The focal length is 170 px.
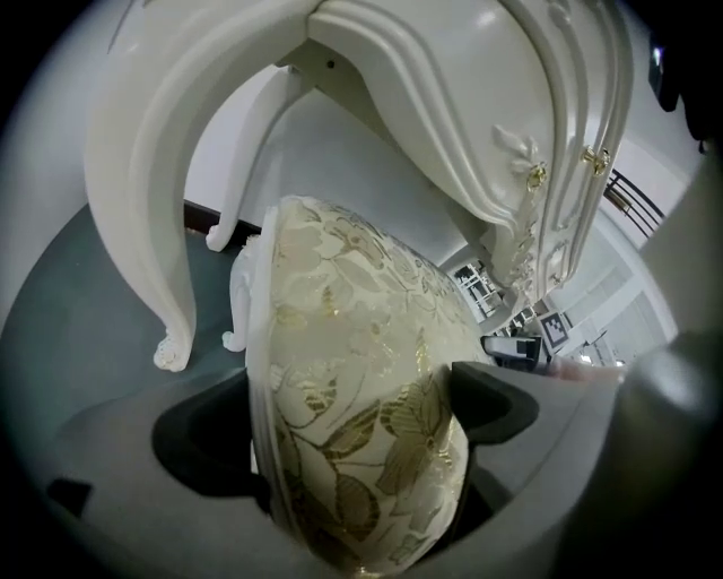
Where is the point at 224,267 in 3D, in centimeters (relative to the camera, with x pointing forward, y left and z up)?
(46.0, 43.5, 6.1)

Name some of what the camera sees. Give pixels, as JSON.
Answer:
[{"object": "cushion", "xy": [356, 418]}]

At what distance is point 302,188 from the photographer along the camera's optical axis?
45.5cm

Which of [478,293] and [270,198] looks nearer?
[270,198]

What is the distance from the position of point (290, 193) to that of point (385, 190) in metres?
0.299

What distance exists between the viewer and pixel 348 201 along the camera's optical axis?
0.522m

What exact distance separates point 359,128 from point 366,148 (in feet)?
0.194

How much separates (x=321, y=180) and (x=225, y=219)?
0.294 m

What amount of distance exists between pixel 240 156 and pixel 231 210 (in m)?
0.146

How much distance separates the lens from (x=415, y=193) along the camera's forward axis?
533mm

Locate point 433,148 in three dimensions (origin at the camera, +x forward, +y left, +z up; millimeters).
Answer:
(69, -37, 70)

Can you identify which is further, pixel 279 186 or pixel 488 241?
pixel 279 186

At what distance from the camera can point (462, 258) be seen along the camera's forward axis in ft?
2.508

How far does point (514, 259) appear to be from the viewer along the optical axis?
0.673 ft

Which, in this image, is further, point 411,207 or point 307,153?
point 411,207

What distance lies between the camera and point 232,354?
35.1 cm

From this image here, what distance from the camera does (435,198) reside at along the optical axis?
55.6 centimetres

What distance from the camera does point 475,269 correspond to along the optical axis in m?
5.730
